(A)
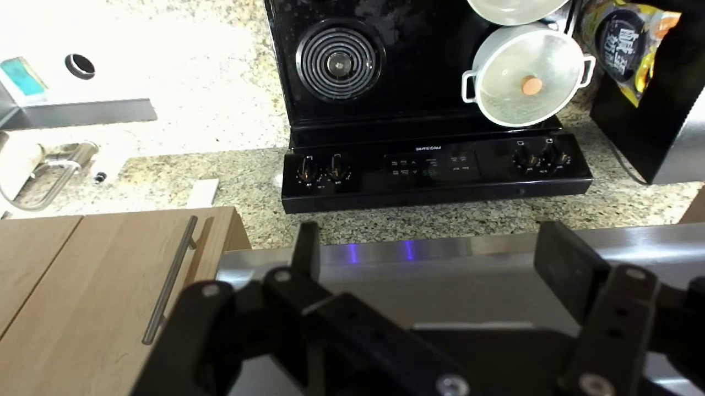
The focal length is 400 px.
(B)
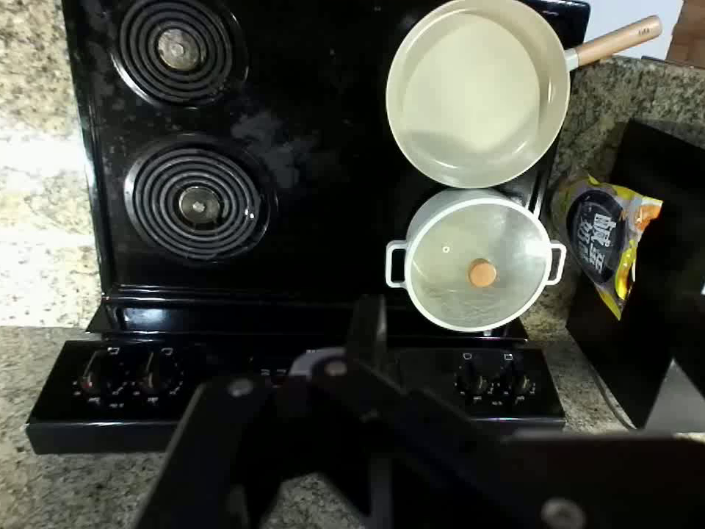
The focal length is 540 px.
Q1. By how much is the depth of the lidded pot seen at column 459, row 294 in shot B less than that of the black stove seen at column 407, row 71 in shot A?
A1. 14.6 cm

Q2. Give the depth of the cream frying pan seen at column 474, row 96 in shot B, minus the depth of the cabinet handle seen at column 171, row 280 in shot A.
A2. 31.6 cm

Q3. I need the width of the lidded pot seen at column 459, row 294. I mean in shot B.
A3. 23.8 cm

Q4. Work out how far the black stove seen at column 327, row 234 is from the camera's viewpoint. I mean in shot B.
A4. 93.1 cm

